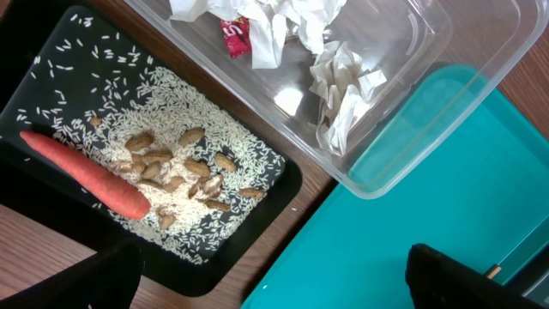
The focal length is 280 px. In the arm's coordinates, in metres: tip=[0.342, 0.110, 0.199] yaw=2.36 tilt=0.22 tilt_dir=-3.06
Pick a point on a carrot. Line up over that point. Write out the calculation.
Carrot: pixel (111, 189)
Going straight down, the gripper lands at: (245, 132)
Offset right in the image: about -0.131 m
Offset up in the image: about -0.050 m
Image right, in the arm's axes = (cos(yaw), sin(yaw)) = (cos(2.36), sin(2.36)) = (-0.710, 0.704)
Image up, in the arm's axes = (-sin(yaw), cos(yaw)) = (-0.704, -0.710)
Move = offset right * image right + offset up * image up = -0.131 * (-0.710, 0.704) + (-0.050) * (-0.704, -0.710) = (0.128, -0.057) m
Goal = tip + move = (0.342, 0.110) + (0.128, -0.057) = (0.470, 0.053) m
Length of the move = sqrt(0.128^2 + (-0.057)^2) = 0.140 m
Lined up before moving (within 0.02 m)? 0.140 >= 0.02, so no
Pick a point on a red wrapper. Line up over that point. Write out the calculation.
Red wrapper: pixel (235, 28)
Going straight down, the gripper lands at: (245, 132)
Offset right in the image: about -0.008 m
Offset up in the image: about 0.093 m
Image right, in the arm's axes = (cos(yaw), sin(yaw)) = (cos(2.36), sin(2.36)) = (-0.710, 0.704)
Image up, in the arm's axes = (-sin(yaw), cos(yaw)) = (-0.704, -0.710)
Move = offset right * image right + offset up * image up = -0.008 * (-0.710, 0.704) + 0.093 * (-0.704, -0.710) = (-0.060, -0.072) m
Goal = tip + move = (0.342, 0.110) + (-0.060, -0.072) = (0.282, 0.038) m
Length of the move = sqrt((-0.060)^2 + (-0.072)^2) = 0.094 m
Lined up before moving (within 0.02 m)? 0.094 >= 0.02, so no
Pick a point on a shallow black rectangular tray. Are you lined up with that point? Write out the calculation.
Shallow black rectangular tray: pixel (40, 193)
Going straight down, the gripper lands at: (245, 132)
Offset right in the image: about -0.202 m
Offset up in the image: about -0.056 m
Image right, in the arm's axes = (cos(yaw), sin(yaw)) = (cos(2.36), sin(2.36)) = (-0.710, 0.704)
Image up, in the arm's axes = (-sin(yaw), cos(yaw)) = (-0.704, -0.710)
Move = offset right * image right + offset up * image up = -0.202 * (-0.710, 0.704) + (-0.056) * (-0.704, -0.710) = (0.183, -0.102) m
Goal = tip + move = (0.342, 0.110) + (0.183, -0.102) = (0.525, 0.008) m
Length of the move = sqrt(0.183^2 + (-0.102)^2) = 0.210 m
Lined up (within 0.02 m)? 0.210 >= 0.02, so no
